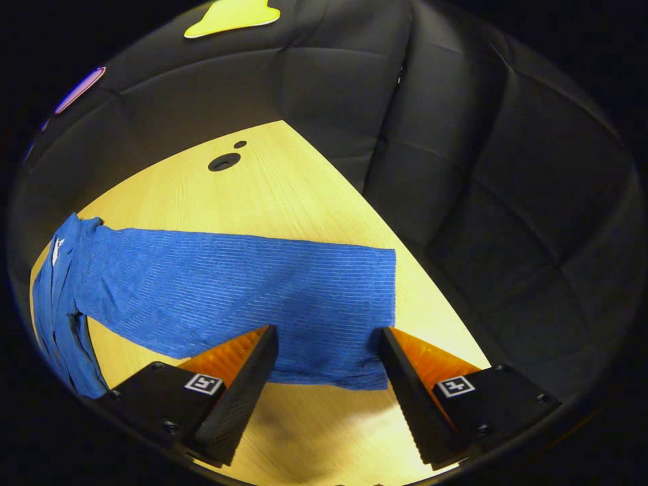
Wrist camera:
Operator: Is pixel [231, 275] in front of the table at [266, 181], as seen from the camera? Return a boolean.
Robot: true
Operator: what depth is pixel [281, 235] at
Answer in m. Reply in plain English.
Robot: It's 0.193 meters away.
Operator: In terms of distance to the camera, which is greater: pixel [376, 109] or pixel [402, 94]? Reply in plain English.
Robot: The more distant is pixel [376, 109].
Operator: How far is it from pixel [281, 235] over to the table at [266, 181]? Answer in m. Reply in plain English.
Robot: It comes to 0.097 meters.
Operator: What is the distance between pixel [376, 109] and pixel [312, 356], measured point to point? Answer in m. Reply in plain English.
Robot: Around 0.577 meters, point to point.
Operator: Need depth of pixel [283, 332] from the camera. Answer in m. Reply in plain English.
Robot: Estimated at 0.135 meters.
Operator: What's the as-the-crow-flies distance from pixel [331, 403] to pixel [231, 275]? Answer in m. Reply in plain English.
Robot: 0.135 meters
Operator: is pixel [331, 403] closer than 0.05 meters to the camera
Return a boolean.
Robot: false
